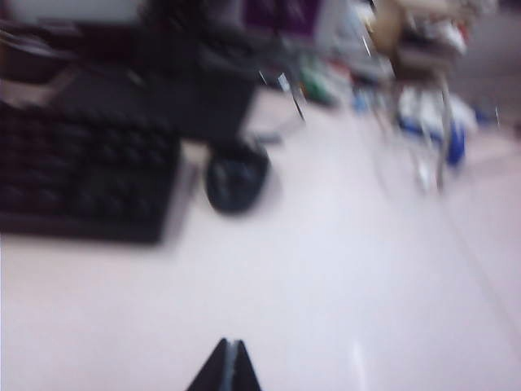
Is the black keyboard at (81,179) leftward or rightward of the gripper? Left.
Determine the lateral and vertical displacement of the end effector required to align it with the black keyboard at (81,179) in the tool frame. Left 0.141 m; down 0.052 m.
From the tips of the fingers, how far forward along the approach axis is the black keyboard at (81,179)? 0.200 m.
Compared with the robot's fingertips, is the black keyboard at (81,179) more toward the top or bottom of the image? Top.
